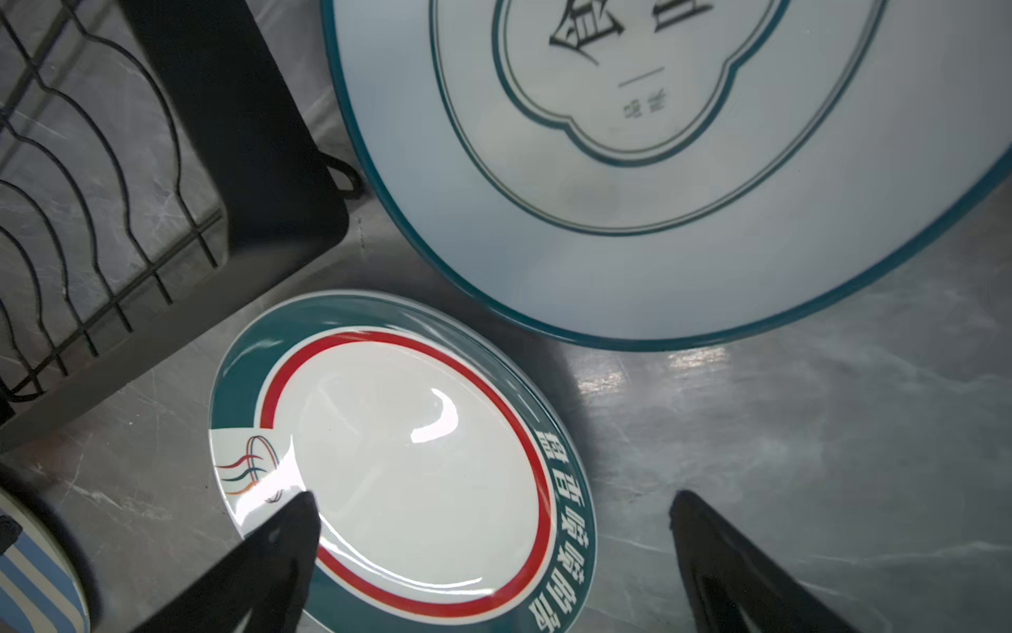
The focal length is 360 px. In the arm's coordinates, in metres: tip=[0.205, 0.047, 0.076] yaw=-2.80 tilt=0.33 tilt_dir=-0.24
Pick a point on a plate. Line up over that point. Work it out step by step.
Plate: pixel (370, 405)
Spot straight below the gripper: (525, 402)
Gap right in the picture: about -0.083 m
Gap up in the picture: about -0.024 m
Picture right, in the arm's axes = (cos(yaw), sin(yaw)) = (cos(-2.80), sin(-2.80)) = (-0.942, -0.335)
Picture up, in the arm's axes = (-sin(yaw), cos(yaw)) = (0.335, -0.942)
Move = gap right * picture right + gap up * picture up = -0.083 * (-0.942, -0.335) + (-0.024) * (0.335, -0.942) = (0.070, 0.050) m
Target = tip + move = (0.205, 0.047) + (0.070, 0.050) = (0.275, 0.097) m
Distance to move = sqrt(0.070^2 + 0.050^2) = 0.086 m
Lined up before the move (within 0.02 m)? 0.086 >= 0.02, so no
